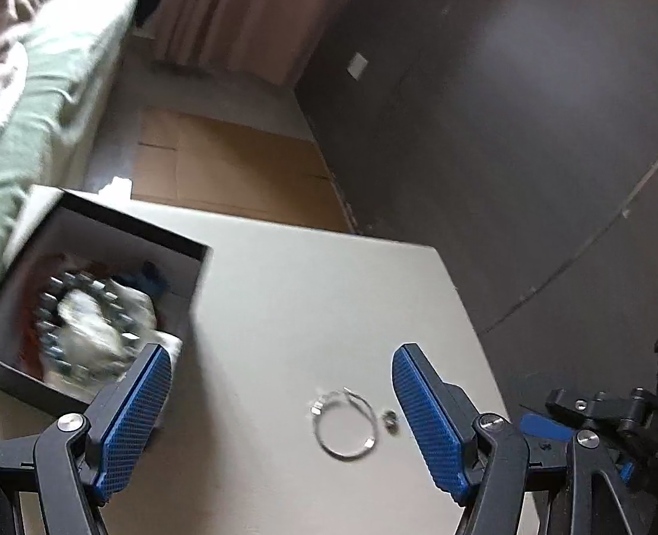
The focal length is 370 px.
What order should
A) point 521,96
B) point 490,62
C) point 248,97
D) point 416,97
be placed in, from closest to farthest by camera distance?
point 521,96 → point 490,62 → point 416,97 → point 248,97

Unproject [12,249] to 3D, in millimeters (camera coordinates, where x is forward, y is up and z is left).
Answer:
(181, 10, 215)

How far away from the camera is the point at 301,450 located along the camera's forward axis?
215 mm

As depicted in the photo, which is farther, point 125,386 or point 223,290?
point 223,290

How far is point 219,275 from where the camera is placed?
26.6 centimetres

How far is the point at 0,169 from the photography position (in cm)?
21.2

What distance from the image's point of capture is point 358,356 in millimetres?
285

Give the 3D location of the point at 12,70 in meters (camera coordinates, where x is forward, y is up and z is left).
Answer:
(0.256, 0.230, 0.361)

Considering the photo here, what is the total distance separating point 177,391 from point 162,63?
60.57 inches

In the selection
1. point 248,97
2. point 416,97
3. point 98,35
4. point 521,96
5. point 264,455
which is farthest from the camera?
point 248,97

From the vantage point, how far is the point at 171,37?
44.63 inches

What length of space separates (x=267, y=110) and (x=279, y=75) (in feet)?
0.688

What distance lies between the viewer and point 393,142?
40.21 inches

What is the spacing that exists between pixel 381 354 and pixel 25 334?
259mm

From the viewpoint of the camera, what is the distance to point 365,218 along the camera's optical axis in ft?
3.626

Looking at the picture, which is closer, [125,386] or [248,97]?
[125,386]

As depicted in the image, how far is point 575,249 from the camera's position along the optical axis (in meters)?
0.566

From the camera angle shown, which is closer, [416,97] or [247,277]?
[247,277]

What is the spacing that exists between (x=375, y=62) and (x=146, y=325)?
1205 millimetres

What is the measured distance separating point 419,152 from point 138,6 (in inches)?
38.19

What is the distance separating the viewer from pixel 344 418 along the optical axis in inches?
9.65

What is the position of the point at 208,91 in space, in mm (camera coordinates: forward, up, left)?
(1275, 701, 464)

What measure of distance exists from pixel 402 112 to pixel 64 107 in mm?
891
